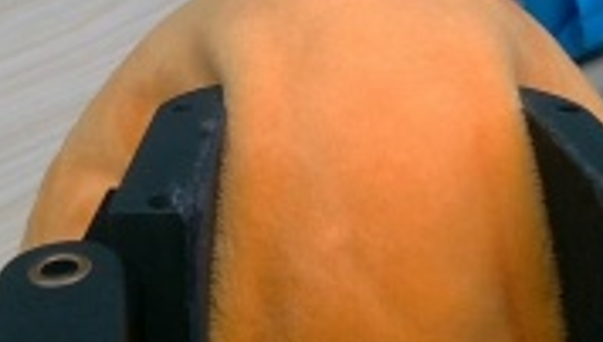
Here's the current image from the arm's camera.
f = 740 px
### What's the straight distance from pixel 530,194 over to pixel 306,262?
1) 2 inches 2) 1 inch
2

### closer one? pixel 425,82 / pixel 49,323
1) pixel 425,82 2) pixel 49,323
2

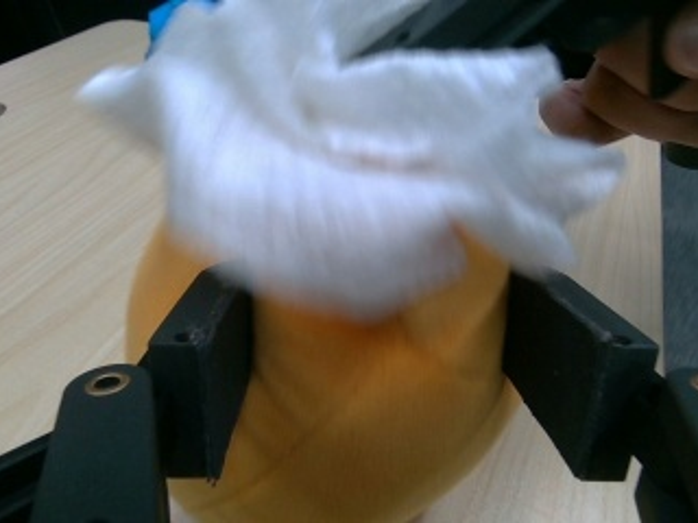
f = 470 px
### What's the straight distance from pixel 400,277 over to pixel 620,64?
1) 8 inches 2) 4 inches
2

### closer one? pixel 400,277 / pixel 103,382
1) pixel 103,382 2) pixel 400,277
1

